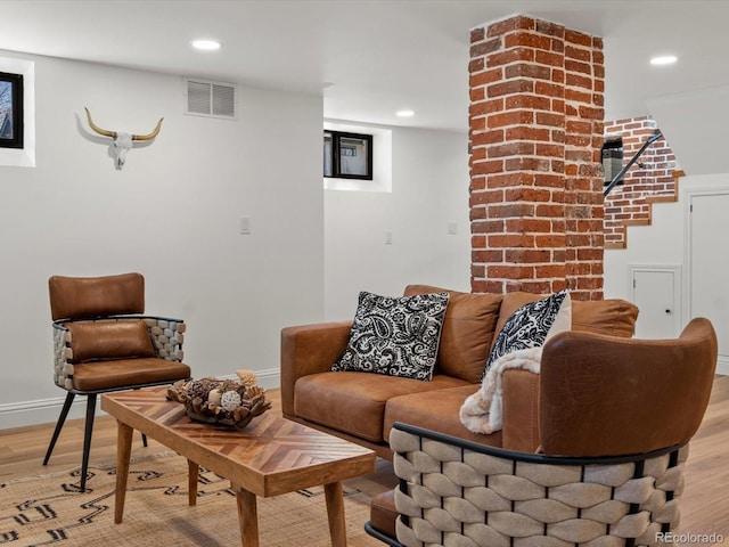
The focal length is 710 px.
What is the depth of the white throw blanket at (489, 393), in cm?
239.3
